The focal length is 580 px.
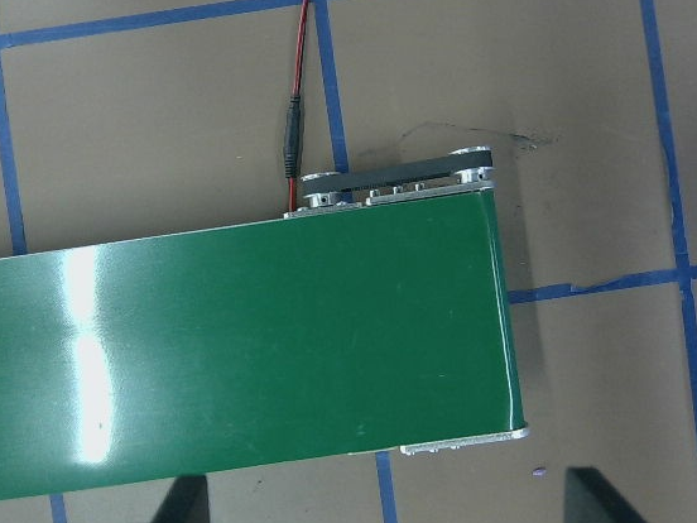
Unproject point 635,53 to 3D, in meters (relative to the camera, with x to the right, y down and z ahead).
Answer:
(0.210, -0.152, 0.429)

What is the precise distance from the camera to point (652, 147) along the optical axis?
43.0 cm

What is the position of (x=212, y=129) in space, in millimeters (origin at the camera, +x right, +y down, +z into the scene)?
(-100, -97, 428)

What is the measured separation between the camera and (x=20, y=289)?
1.197ft

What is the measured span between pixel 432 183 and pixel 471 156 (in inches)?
1.30

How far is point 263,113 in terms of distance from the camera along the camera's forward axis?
0.43m

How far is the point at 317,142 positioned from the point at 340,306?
0.13m

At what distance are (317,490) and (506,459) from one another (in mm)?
142

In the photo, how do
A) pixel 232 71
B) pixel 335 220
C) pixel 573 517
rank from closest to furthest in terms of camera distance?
1. pixel 573 517
2. pixel 335 220
3. pixel 232 71

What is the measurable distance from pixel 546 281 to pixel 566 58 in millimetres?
163

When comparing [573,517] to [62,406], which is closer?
[573,517]

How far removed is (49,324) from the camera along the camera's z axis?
366 mm

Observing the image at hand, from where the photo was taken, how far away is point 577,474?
14.0 cm

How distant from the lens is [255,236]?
1.194 ft

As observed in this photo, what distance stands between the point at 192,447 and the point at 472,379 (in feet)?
0.59

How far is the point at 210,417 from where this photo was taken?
0.37 metres

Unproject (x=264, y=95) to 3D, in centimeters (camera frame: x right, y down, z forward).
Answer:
(-6.2, -12.2, 42.8)

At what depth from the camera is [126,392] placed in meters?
0.37

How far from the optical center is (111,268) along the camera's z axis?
1.199ft

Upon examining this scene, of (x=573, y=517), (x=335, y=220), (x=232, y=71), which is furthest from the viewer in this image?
(x=232, y=71)

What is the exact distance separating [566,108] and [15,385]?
1.381 ft

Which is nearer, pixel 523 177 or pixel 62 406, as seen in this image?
pixel 62 406
